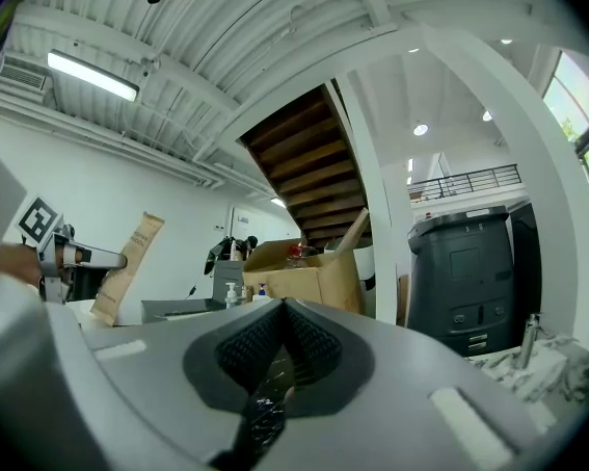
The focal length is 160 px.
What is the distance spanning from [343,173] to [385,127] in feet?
11.675

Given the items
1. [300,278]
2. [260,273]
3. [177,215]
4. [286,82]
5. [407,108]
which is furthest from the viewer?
[407,108]

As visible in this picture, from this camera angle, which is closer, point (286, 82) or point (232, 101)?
point (286, 82)

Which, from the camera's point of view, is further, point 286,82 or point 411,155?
point 411,155

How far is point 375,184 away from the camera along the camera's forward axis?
74.1cm

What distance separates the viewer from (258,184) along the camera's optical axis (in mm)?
2846

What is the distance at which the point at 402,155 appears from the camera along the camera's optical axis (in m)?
4.501

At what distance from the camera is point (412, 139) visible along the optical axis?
13.273 ft

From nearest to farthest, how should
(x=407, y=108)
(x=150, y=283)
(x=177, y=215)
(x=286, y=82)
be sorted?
(x=286, y=82) < (x=150, y=283) < (x=177, y=215) < (x=407, y=108)

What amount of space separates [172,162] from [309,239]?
103.78 inches

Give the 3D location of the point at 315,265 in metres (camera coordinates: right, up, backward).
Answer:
(0.158, -0.229, -1.179)

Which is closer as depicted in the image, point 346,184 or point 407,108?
point 346,184

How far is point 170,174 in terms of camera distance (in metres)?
2.127

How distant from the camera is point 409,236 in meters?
0.828

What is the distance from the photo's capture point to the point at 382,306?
64.6cm

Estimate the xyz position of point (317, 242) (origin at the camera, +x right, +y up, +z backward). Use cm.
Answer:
(42.6, -13.7, -290.9)

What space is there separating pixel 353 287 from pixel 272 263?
1.923 feet

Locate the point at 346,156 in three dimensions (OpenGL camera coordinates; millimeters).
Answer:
(641, 952, -1731)

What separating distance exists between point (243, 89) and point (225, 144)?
0.722 m

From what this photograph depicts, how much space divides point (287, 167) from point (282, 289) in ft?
5.804

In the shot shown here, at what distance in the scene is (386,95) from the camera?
255.0cm

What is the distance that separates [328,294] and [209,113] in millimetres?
2276

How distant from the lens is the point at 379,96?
261.3 cm
